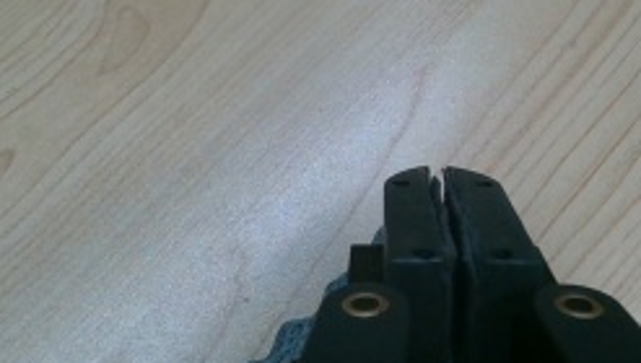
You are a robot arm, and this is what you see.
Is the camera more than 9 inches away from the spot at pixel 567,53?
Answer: no
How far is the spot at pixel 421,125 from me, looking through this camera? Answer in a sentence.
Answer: Looking through the camera, the spot at pixel 421,125 is about 5.5 inches away.
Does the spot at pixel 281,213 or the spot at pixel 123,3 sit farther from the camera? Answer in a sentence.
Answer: Out of the spot at pixel 281,213 and the spot at pixel 123,3, the one further from the camera is the spot at pixel 123,3.
